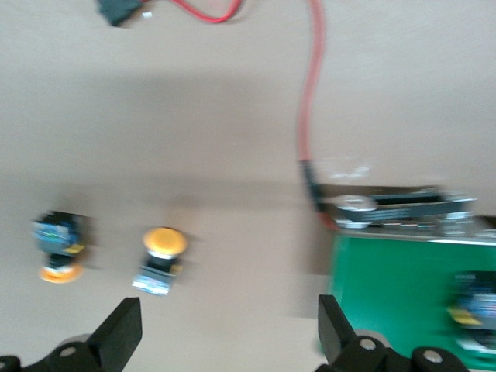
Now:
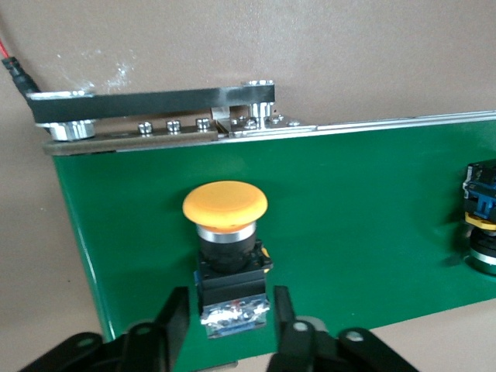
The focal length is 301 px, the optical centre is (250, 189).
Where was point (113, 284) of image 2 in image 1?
[344, 301]
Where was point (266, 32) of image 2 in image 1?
[468, 153]
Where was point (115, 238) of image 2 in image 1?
[356, 279]
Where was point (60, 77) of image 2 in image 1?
[325, 169]
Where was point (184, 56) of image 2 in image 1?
[404, 164]
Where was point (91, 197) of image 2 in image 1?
[353, 257]
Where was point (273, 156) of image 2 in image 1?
[467, 254]
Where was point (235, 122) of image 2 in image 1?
[439, 221]
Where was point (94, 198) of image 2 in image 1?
[355, 257]
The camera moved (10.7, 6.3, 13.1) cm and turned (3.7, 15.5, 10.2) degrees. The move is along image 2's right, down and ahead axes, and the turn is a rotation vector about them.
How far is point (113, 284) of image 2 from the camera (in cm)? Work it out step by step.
In image 1: (344, 301)
Lens distortion: small
With the camera's turn undone = (344, 301) rotated by (-3.7, -15.5, -10.2) degrees = (280, 306)
Shift in x = 280 - 113 = 167 px
Pixels from centre = 280 - 250 = 30 px
Depth = (focal length * move right - pixels from centre * move ahead) / shift = (301 * 10.7 - 30 * 13.1) / 167 = (3220.7 - 393) / 167 = 2827.7 / 167 = 16.9 cm
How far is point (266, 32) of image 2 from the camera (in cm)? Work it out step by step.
In image 1: (468, 153)
Lens distortion: small
With the camera's turn undone = (468, 153) rotated by (-3.7, -15.5, -10.2) degrees = (355, 150)
Shift in y = 150 - 32 = 118 px
Pixels from centre = 150 - 189 = -39 px
Depth = (focal length * move down - pixels from centre * move ahead) / shift = (301 * 6.3 - (-39) * 13.1) / 118 = (1896.3 - (-510.9)) / 118 = 2407.2 / 118 = 20.4 cm
